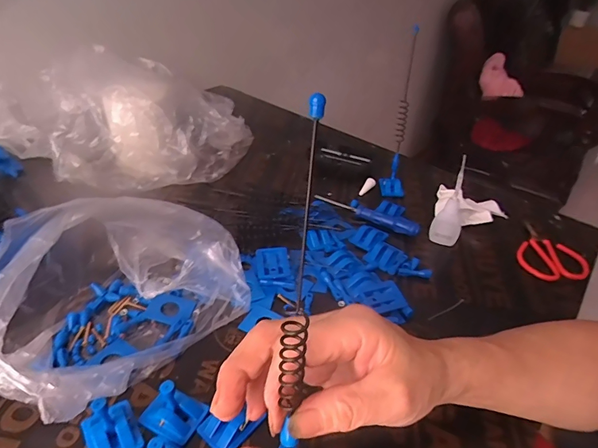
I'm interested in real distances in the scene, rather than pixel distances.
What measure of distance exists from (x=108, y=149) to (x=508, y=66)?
1921 millimetres

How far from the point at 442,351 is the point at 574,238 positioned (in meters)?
0.400

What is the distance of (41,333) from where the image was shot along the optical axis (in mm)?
374

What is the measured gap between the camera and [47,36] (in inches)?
41.55

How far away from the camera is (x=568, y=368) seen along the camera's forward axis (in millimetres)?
292

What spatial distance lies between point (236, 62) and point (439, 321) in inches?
65.00

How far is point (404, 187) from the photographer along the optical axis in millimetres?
606

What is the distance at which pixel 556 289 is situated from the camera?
45.1 cm

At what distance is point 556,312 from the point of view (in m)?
0.423

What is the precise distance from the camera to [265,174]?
2.068 ft

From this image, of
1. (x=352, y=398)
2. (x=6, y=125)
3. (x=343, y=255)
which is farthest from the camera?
(x=6, y=125)

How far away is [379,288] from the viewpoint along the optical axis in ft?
1.403

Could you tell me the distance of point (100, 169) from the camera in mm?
566

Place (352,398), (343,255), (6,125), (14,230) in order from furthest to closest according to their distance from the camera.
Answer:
(6,125) > (343,255) > (14,230) > (352,398)

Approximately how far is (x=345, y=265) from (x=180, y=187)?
0.917 ft

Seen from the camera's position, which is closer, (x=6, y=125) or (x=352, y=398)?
(x=352, y=398)

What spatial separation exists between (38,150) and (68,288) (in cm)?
33.4

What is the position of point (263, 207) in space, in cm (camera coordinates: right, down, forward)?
(-4.5, -2.2, 54.2)

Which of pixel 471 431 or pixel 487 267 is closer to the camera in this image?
pixel 471 431

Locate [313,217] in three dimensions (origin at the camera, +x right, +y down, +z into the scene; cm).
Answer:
(2.0, -0.8, 51.8)

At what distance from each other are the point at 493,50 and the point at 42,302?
2.117 m

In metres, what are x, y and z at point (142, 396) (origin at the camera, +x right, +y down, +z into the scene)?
(-0.126, 0.141, 0.339)

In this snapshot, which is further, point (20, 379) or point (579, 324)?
point (579, 324)
